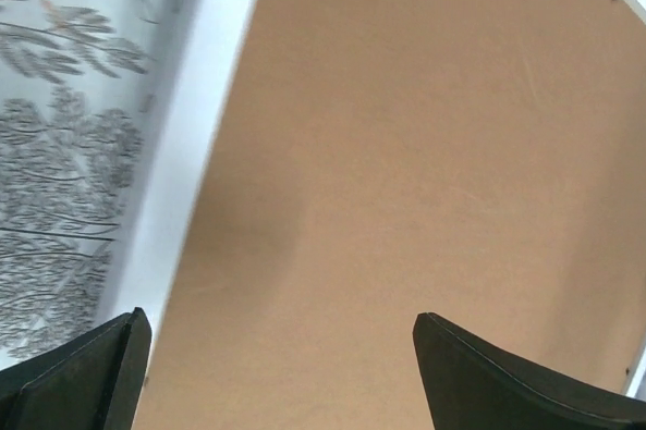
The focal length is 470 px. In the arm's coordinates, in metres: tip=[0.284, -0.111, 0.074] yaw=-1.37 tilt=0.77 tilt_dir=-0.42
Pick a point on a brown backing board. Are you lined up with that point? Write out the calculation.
Brown backing board: pixel (473, 136)
Spot straight below the gripper: (212, 269)
Error right in the picture ≈ 0.154 m
Error up in the picture ≈ 0.054 m
Picture right, in the arm's axes = (cos(yaw), sin(yaw)) = (cos(-1.37), sin(-1.37)) = (0.199, -0.980)
Picture up, in the arm's axes = (-sin(yaw), cos(yaw)) = (0.980, 0.199)
Move = error right · picture right + error up · picture up = 0.154 · (0.199, -0.980) + 0.054 · (0.980, 0.199) = (0.084, -0.140) m
Target = tip + move = (0.284, -0.111) + (0.084, -0.140) = (0.368, -0.251) m
Length of the move = √(0.084² + (-0.140)²) = 0.163 m
Lined up (within 0.02 m)? 0.163 ≥ 0.02, so no
